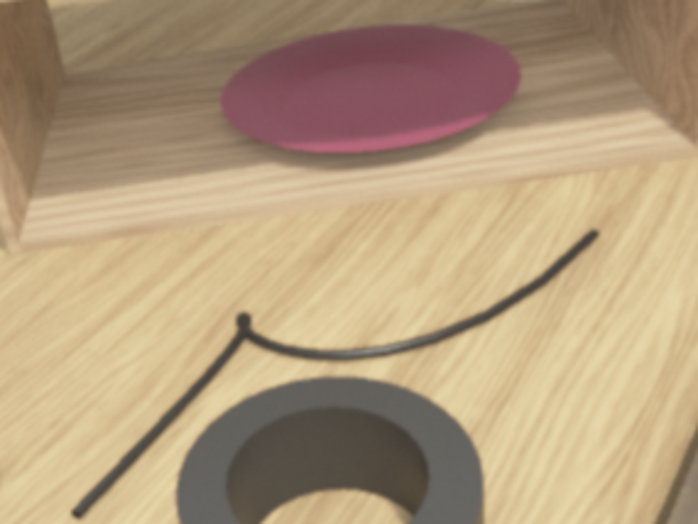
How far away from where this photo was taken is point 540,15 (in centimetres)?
84.2

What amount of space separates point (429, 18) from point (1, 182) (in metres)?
0.415

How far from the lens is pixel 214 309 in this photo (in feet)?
1.821

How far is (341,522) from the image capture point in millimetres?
423

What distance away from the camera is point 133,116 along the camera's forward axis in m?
0.759

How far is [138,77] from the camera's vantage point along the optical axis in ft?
2.698

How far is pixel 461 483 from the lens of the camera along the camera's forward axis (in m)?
0.373

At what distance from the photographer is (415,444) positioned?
395 mm

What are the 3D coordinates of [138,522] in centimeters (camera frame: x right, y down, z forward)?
(-9.1, 11.3, 42.9)

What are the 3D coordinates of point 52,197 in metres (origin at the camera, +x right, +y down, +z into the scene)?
(-0.199, -0.044, 0.664)

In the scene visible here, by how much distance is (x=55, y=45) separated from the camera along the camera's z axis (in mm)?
819

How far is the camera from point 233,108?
2.352 ft

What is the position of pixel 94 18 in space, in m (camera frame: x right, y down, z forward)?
(-0.250, -0.241, 0.976)
